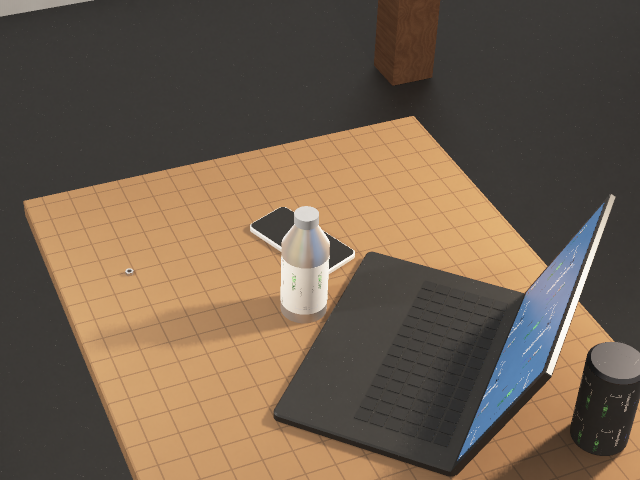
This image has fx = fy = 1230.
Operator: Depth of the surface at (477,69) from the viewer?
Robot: 3.89 meters
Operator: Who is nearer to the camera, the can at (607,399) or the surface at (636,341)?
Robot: The can at (607,399)
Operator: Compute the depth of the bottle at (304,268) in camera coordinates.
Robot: 1.49 meters
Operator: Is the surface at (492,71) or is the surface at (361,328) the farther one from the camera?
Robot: The surface at (492,71)
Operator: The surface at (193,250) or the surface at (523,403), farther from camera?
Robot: The surface at (193,250)
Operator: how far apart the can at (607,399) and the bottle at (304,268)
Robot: 0.39 meters
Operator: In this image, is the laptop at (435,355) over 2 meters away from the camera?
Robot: No
